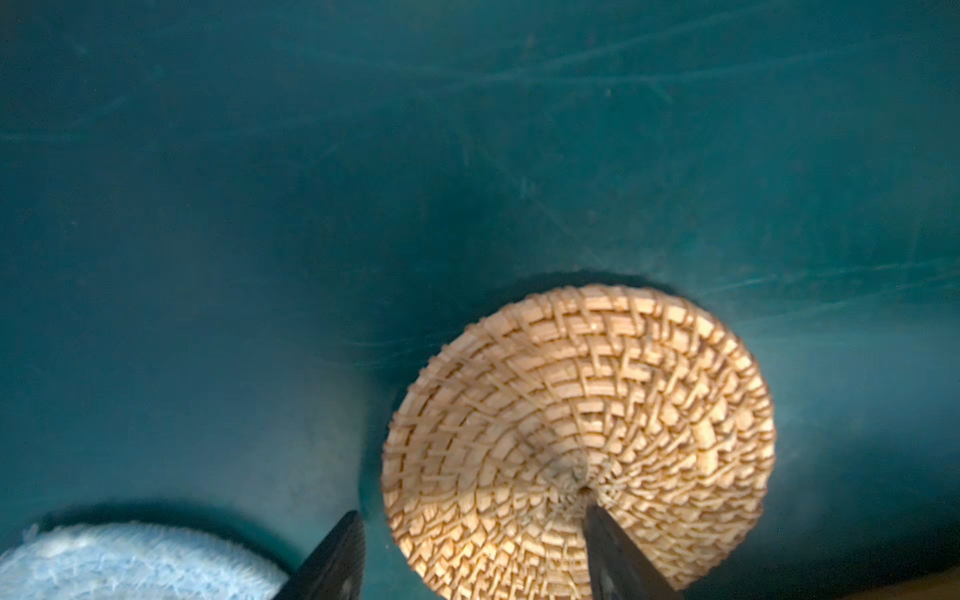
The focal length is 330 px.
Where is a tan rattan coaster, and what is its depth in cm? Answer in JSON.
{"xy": [598, 406], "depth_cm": 8.4}
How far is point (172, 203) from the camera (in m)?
0.069
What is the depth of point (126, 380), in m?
0.082
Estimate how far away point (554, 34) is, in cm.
6.1
